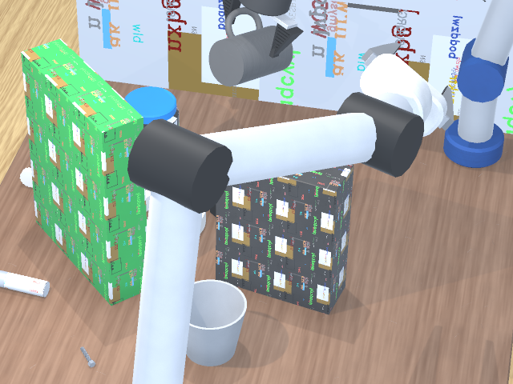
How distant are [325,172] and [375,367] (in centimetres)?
25.1

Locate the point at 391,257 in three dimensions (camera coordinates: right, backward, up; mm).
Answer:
(181, -2143, -88)

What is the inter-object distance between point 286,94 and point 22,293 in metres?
0.68

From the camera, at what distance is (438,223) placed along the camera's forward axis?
7.216ft

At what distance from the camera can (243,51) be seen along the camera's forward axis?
2.25 metres

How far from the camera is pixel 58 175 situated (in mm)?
2053

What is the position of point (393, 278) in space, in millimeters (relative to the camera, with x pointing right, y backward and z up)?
(180, -2109, -115)

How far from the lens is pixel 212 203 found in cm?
147.4

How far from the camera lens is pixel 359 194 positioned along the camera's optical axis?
2245mm

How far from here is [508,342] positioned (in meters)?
2.02

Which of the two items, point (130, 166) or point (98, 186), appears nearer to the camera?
point (130, 166)

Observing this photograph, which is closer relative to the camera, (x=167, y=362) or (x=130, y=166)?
(x=130, y=166)

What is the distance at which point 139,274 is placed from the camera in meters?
2.06

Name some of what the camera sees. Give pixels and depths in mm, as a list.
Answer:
- mug (246, 53): 2249 mm

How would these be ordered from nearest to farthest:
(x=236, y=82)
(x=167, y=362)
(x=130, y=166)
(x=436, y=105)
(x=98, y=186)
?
1. (x=130, y=166)
2. (x=167, y=362)
3. (x=436, y=105)
4. (x=98, y=186)
5. (x=236, y=82)

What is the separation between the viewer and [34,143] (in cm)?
208.3

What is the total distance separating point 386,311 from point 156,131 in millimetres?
687

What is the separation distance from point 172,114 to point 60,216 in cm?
21.2
